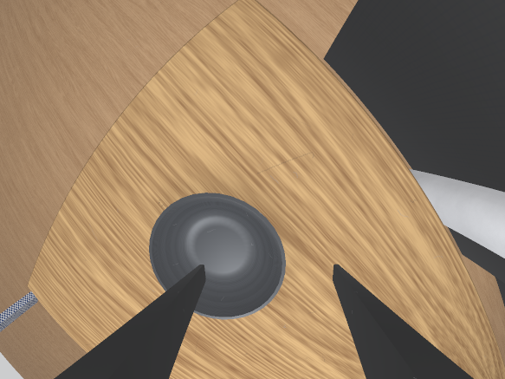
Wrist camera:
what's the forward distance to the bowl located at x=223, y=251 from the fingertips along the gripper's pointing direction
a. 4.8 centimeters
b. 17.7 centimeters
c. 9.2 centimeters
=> c
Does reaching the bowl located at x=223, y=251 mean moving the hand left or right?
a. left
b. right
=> a
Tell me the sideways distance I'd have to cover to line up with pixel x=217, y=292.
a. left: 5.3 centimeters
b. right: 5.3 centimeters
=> a
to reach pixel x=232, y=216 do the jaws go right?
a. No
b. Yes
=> a
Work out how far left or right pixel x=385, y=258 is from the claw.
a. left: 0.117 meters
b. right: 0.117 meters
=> b
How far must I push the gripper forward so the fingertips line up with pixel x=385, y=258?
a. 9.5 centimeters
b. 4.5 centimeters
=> a
